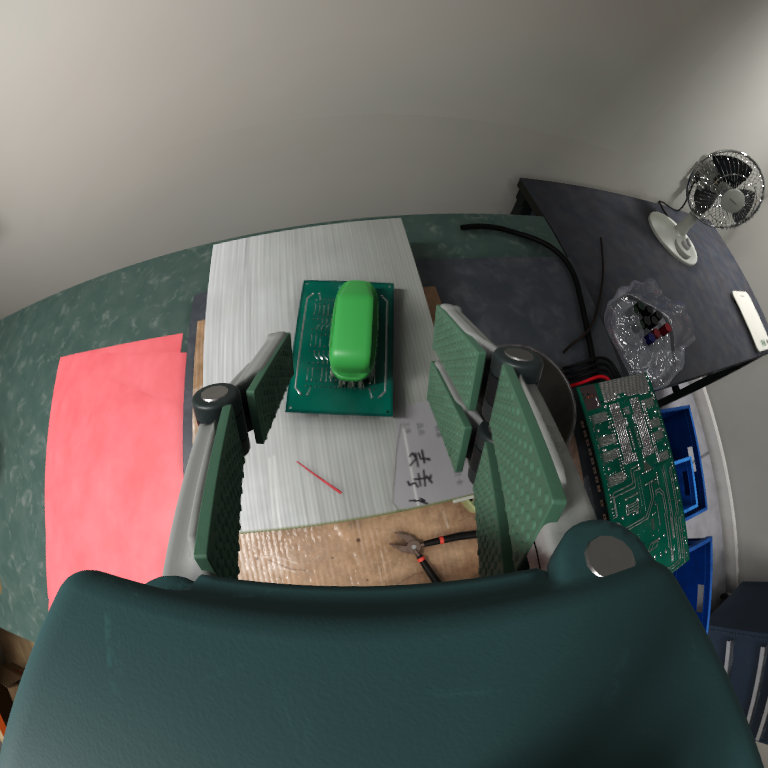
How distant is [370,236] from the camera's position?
0.460m

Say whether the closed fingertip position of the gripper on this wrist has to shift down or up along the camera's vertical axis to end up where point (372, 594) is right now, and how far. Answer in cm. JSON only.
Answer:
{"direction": "down", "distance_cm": 3.9}

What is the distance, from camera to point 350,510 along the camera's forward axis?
33.4 centimetres

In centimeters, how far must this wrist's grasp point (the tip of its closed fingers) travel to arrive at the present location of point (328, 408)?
17.8

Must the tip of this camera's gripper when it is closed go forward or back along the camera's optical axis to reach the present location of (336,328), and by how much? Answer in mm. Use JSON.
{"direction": "forward", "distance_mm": 138}

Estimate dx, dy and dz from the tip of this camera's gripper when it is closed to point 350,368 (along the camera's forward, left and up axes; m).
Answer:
(0.138, 0.020, 0.007)

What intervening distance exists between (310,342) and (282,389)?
0.683ft

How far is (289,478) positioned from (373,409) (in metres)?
0.115

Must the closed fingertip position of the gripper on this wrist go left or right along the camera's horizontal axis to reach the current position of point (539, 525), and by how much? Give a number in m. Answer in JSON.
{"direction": "right", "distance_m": 0.044}

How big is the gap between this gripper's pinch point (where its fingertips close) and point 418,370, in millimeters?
223

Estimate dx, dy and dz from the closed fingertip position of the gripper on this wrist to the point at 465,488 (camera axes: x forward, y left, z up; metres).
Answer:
(0.174, -0.098, -0.119)

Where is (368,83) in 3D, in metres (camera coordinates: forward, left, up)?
(0.470, 0.029, 0.564)

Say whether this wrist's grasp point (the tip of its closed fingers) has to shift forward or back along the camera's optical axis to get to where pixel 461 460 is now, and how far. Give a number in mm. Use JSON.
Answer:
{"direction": "back", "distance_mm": 27}

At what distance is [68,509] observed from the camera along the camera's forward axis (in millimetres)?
383

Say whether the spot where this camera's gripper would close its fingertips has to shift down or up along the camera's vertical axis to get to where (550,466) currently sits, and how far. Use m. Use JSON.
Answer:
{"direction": "down", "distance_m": 0.025}

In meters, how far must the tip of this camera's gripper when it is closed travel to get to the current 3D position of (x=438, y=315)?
0.050

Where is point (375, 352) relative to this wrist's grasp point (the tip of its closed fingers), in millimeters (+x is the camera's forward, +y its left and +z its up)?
(161, -3, 24)

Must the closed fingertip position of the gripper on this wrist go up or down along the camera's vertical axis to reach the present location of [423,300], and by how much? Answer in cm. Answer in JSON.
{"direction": "up", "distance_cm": 9.9}

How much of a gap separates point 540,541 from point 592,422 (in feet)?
1.543

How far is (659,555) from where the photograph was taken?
37.2 cm
